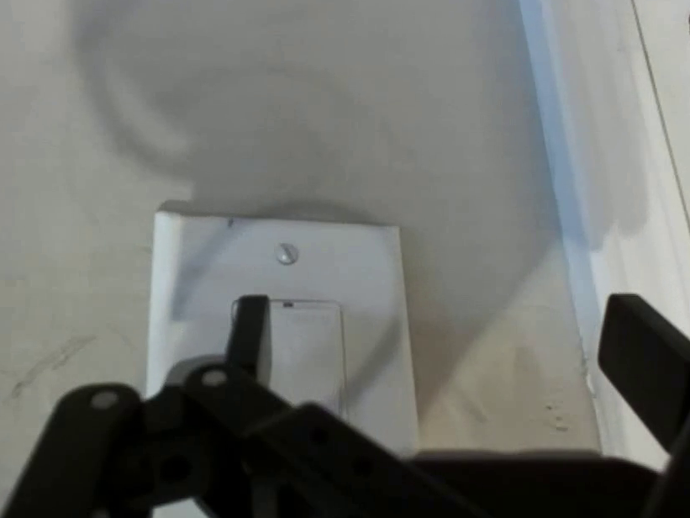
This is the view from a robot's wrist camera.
**Question:** Can you tell me which is farther away, the spot at (600, 103) or the spot at (275, 228)? Tell me briefly.
**Answer:** The farther one is the spot at (600, 103).

**Question:** Taking the rocker near (309, 352) as the reference, how far behind it is the spot at (612, 269) in depth, in inches? Tell me briefly.
**Answer:** By about 1.6 in.

**Question:** how far is the rocker near (309, 352) from the spot at (464, 377) in real life
Answer in inches. Tell me briefly.
**Answer:** 2.1 in

**Question:** Along the viewing direction, how far away is the spot at (17, 66), in inches? Tell me briefly.
**Answer:** Somewhere near 7.3 in.

